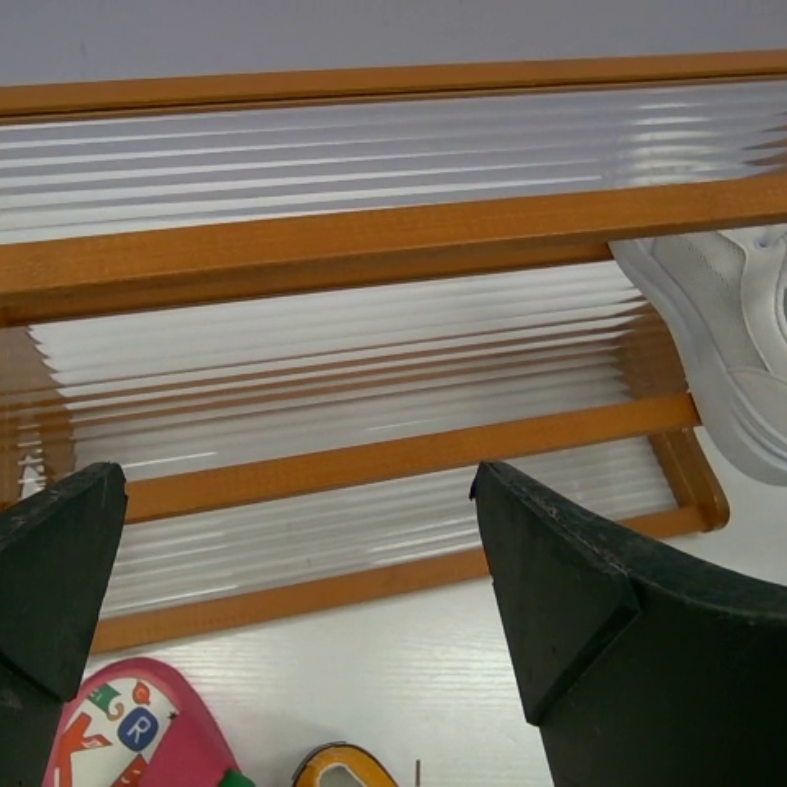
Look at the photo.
Lateral offset, tool tip to the white sneaker at (748, 299)?
(A) 225 mm to the right (B) 225 mm to the left
(A)
Tell me if the orange shoe at (336, 763) is further right than the fingers.
(A) Yes (B) No
(A)
Determine if the end effector, advanced 90 mm along its pointing direction, would still be short of the white sneaker at (748, 299).
(A) Yes (B) No
(A)
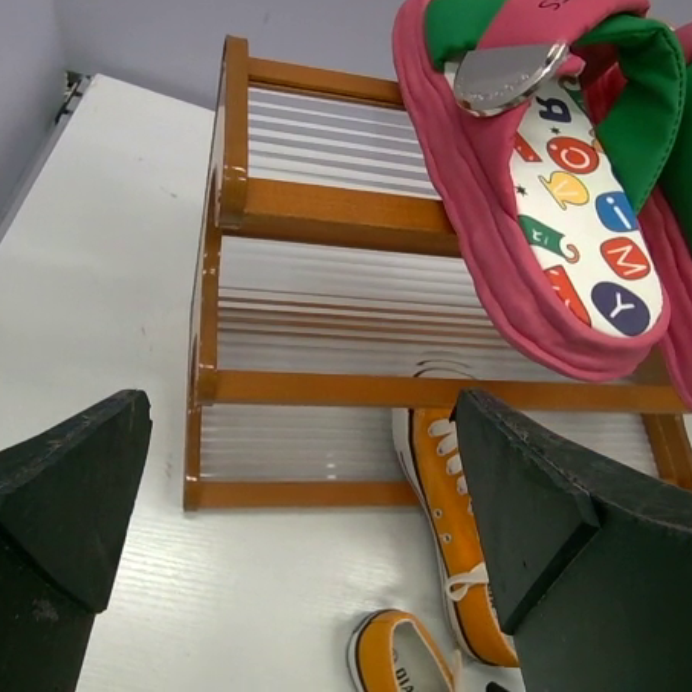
Lateral offset, tool tip to the orange shoe at (393, 654)?
(A) 54 mm to the left (B) 54 mm to the right
(B)
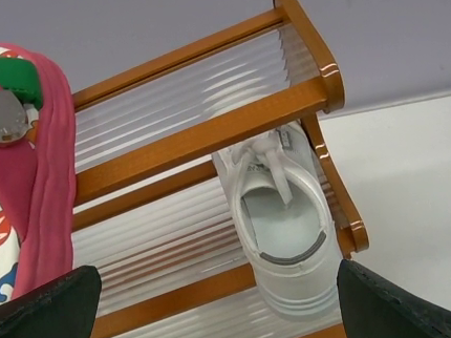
Lateral offset, tool tip to the white sneaker?
(A) 41 mm to the right (B) 41 mm to the left
(A)
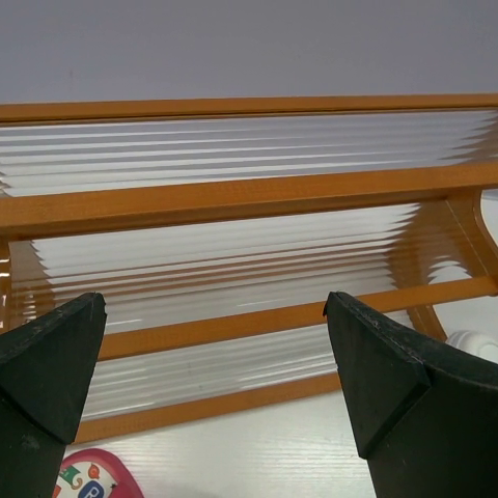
Lateral offset, tool tip to the pink shoe at (93, 472)?
(A) 127 mm to the right (B) 127 mm to the left
(B)
